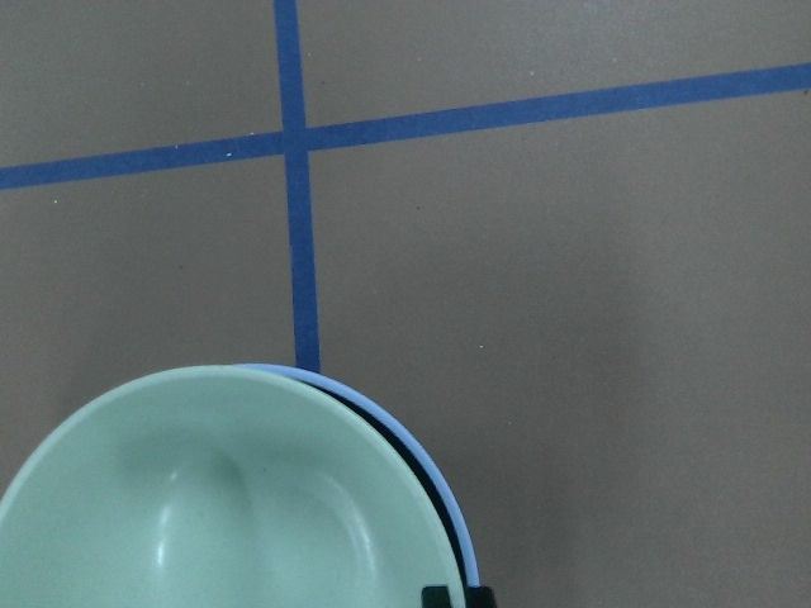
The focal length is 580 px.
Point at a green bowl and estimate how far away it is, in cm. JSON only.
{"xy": [221, 487], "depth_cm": 20.2}
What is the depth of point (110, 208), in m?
0.250
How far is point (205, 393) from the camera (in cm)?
18.1
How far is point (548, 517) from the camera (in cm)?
21.7
